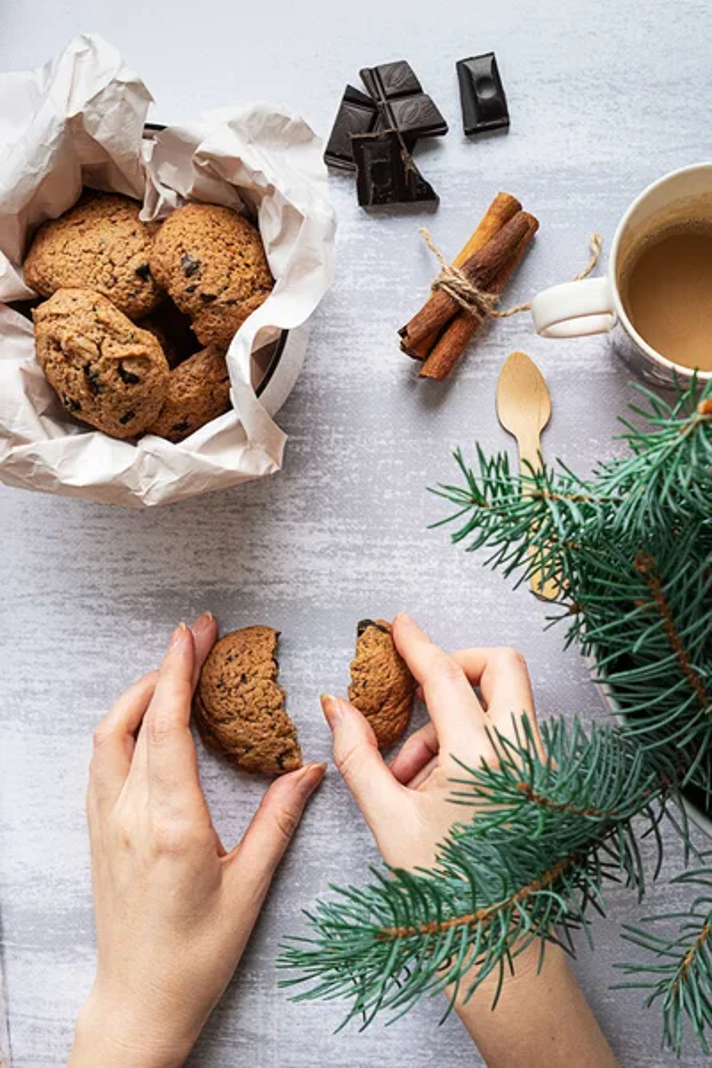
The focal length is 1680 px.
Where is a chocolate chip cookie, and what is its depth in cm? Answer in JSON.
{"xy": [246, 703], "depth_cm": 72.4}
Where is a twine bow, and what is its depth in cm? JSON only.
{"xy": [483, 298], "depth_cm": 71.6}
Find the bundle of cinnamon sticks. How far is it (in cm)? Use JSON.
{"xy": [481, 275], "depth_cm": 71.5}
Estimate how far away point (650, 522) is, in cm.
51.3
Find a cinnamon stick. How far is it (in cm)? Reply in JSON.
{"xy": [470, 323], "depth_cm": 72.3}
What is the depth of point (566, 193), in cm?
72.8
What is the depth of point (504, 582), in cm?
73.0
